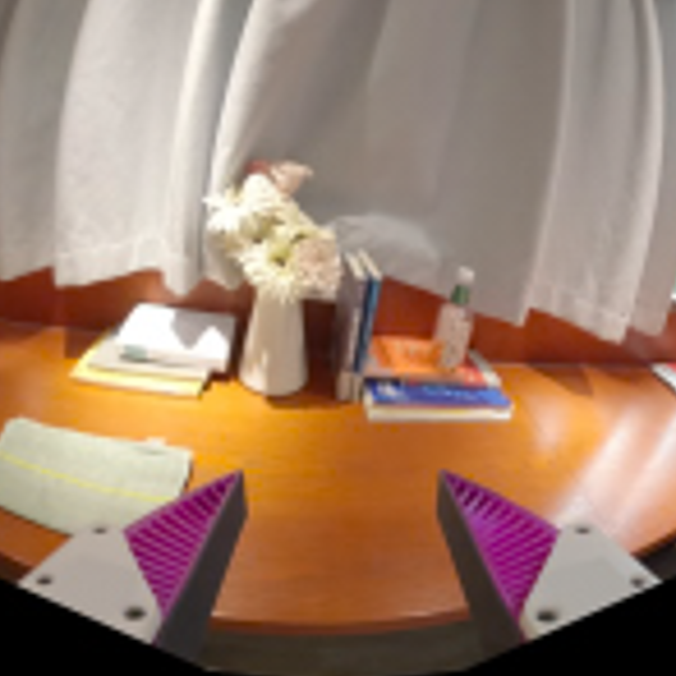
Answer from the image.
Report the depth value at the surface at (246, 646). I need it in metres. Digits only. 0.865
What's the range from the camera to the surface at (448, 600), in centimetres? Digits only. 39.7
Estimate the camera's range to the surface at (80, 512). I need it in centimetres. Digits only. 41.3
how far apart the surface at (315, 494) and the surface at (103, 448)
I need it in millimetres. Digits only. 329
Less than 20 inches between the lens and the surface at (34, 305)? No.
